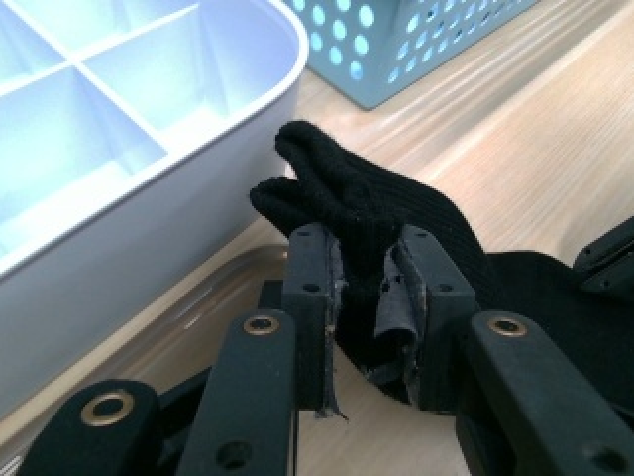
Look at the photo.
Q: Guess how far point x=238, y=159 is from the lens. Answer in mm. Reply in plain English.
A: I'd say 137 mm.
Q: i need the depth for point x=248, y=330
Answer in mm. Reply in plain English.
A: Looks like 70 mm.
Q: camera to point x=274, y=40 distance pls
Answer in mm. Reply in plain English.
A: About 163 mm from the camera.
Q: From the camera, how far is the sock at x=357, y=195? Answer in mm. Reply in plain English.
A: Around 115 mm.
Q: How far back from the lens is point x=187, y=94? Answer in mm. Reply in plain English.
A: Point x=187, y=94 sits about 210 mm away.
Q: What's the range from the camera to point x=571, y=338? Answer in mm. Reply in plain English.
A: 178 mm or so.
